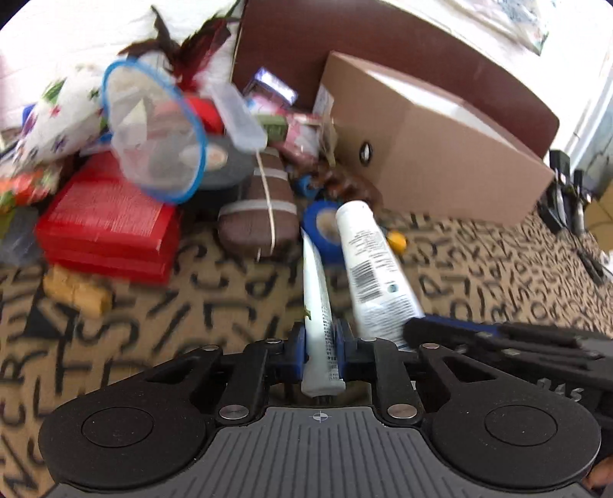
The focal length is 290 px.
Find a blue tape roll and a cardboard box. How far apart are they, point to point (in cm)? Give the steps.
Blue tape roll: at (303, 187), depth ≈ 25.6 cm
Cardboard box: at (435, 156), depth ≈ 25.0 cm
Gap in the image plane ≈ 13.3 cm
Depth gap = 25.6 − 25.0 = 0.6 cm
Distance = √(gap in the image plane² + depth gap²) = √(13.3² + 0.6²) = 13.3 cm
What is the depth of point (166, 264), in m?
0.165
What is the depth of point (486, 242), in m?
0.319
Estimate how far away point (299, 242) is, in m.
0.228
